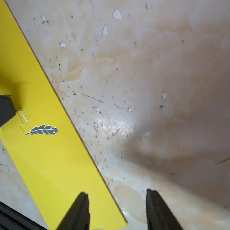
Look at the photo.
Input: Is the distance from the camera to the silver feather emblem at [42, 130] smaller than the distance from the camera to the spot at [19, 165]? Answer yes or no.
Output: yes
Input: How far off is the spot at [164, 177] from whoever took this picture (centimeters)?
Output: 11.0cm
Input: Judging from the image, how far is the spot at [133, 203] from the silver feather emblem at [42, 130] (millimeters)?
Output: 100mm
